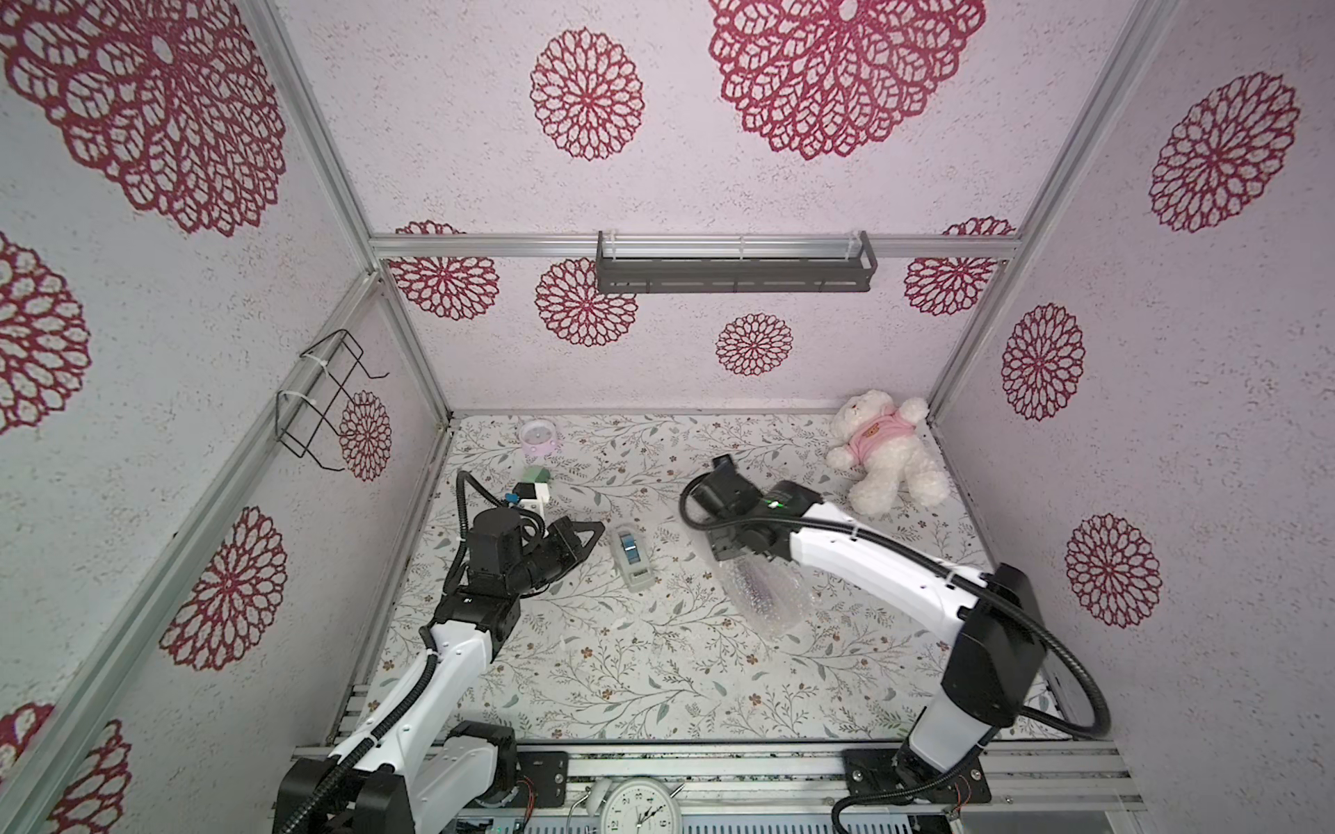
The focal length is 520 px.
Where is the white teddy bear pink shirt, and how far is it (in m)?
(879, 438), 1.070 m
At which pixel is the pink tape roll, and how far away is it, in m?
(541, 441), 1.151 m
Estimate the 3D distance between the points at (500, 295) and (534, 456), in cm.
34.5
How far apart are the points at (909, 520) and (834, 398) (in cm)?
35.3
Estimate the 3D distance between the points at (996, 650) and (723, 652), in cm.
50.5
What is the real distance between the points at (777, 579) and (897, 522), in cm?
30.9
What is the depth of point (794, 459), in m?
1.152
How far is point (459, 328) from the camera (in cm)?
109.9
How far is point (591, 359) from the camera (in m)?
1.168
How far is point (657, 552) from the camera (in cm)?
100.1
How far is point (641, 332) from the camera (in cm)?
112.1
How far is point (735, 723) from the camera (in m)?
0.807
